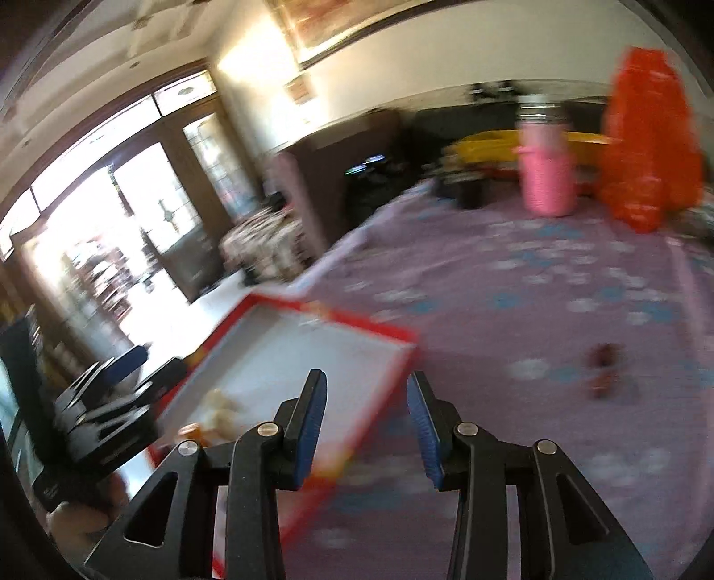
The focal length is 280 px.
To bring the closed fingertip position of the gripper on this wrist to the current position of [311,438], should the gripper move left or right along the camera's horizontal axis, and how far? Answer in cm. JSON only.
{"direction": "left", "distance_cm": 1.9}

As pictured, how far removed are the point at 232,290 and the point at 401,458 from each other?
259.7 centimetres

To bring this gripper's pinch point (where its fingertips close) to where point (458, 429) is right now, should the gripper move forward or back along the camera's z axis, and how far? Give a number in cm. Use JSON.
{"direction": "back", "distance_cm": 5.0}

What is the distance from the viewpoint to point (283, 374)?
27.0 cm

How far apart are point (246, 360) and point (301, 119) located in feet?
8.707

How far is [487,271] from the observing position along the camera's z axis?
295 millimetres

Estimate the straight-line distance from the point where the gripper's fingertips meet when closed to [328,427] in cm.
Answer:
10.8

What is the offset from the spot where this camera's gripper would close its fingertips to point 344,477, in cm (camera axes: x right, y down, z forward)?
(-1.6, 9.2, 5.0)

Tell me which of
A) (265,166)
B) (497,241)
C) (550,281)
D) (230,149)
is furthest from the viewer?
(265,166)

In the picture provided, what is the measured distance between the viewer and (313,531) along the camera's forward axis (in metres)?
0.148

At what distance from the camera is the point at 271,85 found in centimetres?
196.7

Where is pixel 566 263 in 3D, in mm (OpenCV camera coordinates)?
(237, -51, 255)

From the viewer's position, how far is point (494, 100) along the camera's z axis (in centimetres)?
109.3

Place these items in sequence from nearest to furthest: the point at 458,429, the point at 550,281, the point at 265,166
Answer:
1. the point at 458,429
2. the point at 550,281
3. the point at 265,166

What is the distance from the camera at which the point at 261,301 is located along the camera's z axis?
1.230 feet

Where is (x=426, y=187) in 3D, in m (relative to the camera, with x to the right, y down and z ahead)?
(0.132, -0.254, 0.535)

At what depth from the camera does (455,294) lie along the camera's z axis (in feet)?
0.944

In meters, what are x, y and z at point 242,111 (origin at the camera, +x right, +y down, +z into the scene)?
(-1.447, -2.330, 2.419)

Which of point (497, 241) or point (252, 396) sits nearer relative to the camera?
point (252, 396)

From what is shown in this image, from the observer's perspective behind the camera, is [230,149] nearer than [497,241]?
No

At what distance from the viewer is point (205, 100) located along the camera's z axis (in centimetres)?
213.3

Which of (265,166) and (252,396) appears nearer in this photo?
(252,396)

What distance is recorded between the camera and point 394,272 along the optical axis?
0.350 m

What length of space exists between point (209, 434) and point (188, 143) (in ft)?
10.935

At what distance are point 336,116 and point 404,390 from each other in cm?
242.2

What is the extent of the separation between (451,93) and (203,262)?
9.597ft

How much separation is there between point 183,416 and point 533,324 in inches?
15.65
